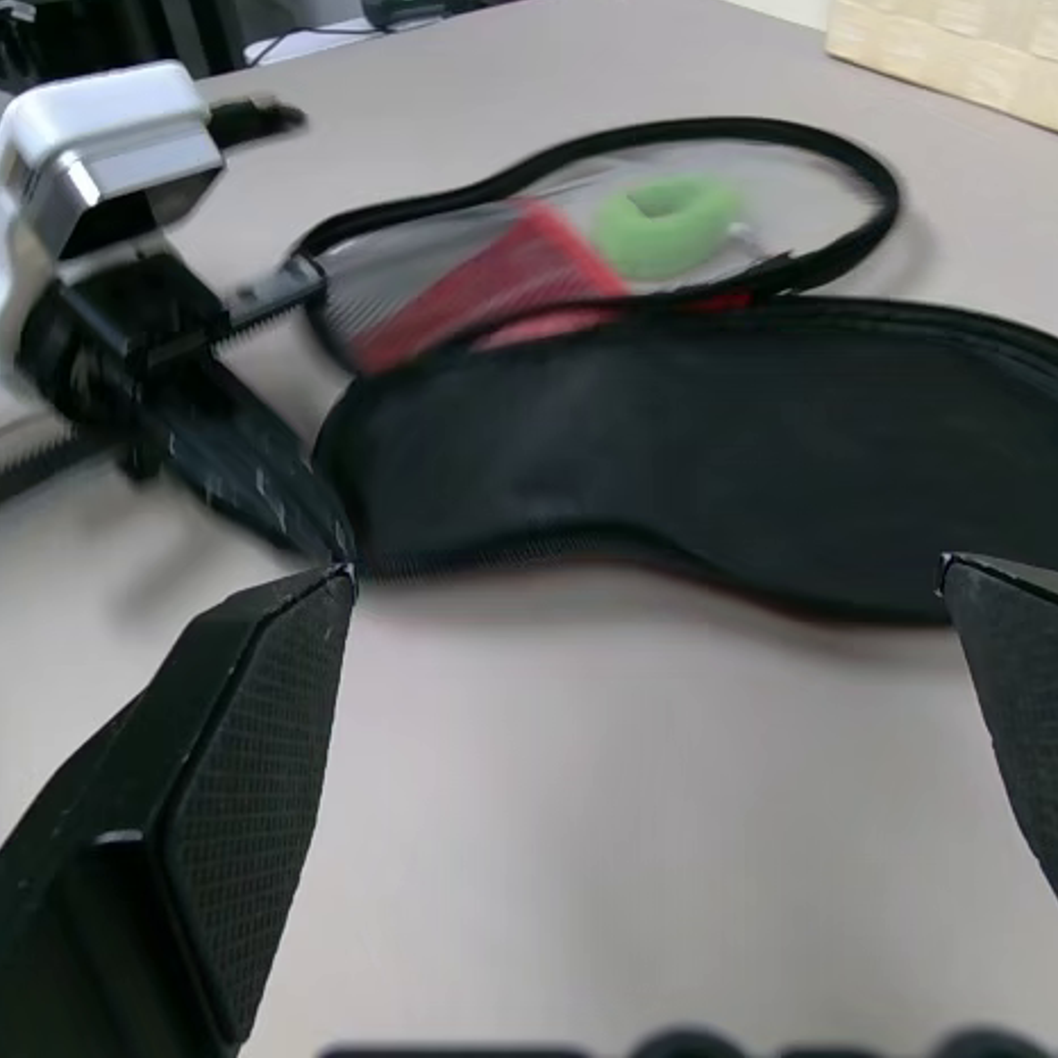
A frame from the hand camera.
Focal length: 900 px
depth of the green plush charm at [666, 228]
39.1 cm
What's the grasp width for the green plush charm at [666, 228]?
6.8 cm
